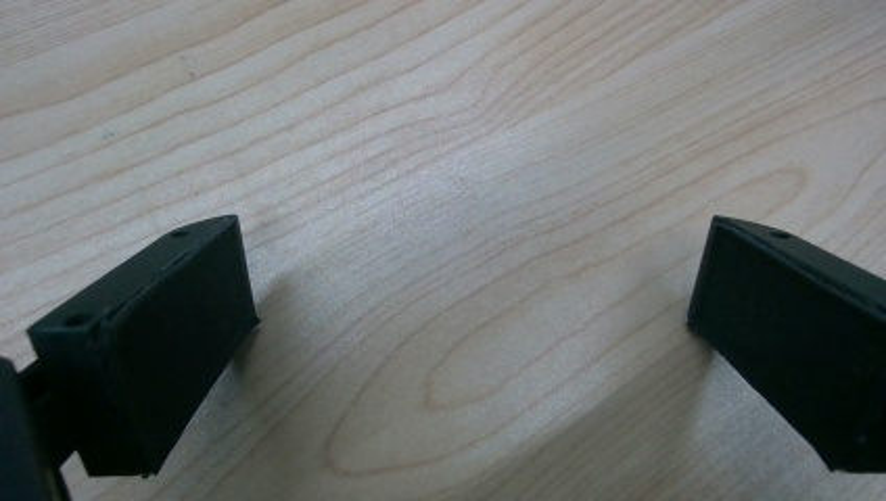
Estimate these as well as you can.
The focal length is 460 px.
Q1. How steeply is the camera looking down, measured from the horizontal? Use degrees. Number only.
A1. 68

